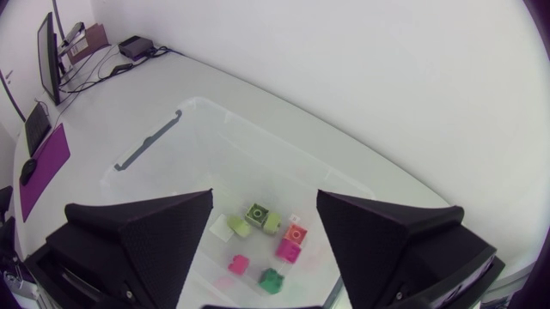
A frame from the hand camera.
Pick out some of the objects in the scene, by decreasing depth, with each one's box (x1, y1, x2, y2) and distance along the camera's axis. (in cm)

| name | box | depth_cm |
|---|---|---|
| green toy block | [245, 203, 269, 228] | 32.7 |
| clear plastic bin | [101, 97, 376, 307] | 31.3 |
| red toy block | [284, 224, 308, 245] | 30.8 |
| green toy block | [227, 215, 251, 238] | 30.8 |
| green toy block | [263, 212, 281, 234] | 30.0 |
| pink toy block | [276, 239, 302, 264] | 29.2 |
| pink toy block | [228, 255, 249, 276] | 25.2 |
| green toy block | [259, 268, 284, 294] | 24.1 |

